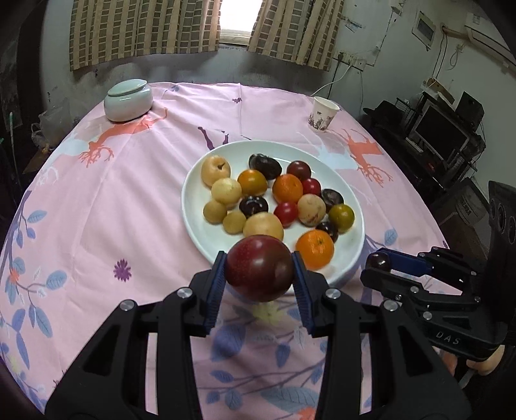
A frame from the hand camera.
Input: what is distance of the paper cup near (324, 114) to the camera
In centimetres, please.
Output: approximately 43.9 centimetres
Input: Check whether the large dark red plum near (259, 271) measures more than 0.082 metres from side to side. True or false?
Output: false
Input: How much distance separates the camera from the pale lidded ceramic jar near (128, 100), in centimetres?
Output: approximately 34.2 centimetres
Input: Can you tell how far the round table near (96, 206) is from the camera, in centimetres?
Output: approximately 21.7 centimetres
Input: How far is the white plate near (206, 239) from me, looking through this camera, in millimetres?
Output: approximately 216 millimetres
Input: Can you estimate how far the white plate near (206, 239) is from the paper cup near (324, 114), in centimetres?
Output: approximately 41.1 centimetres
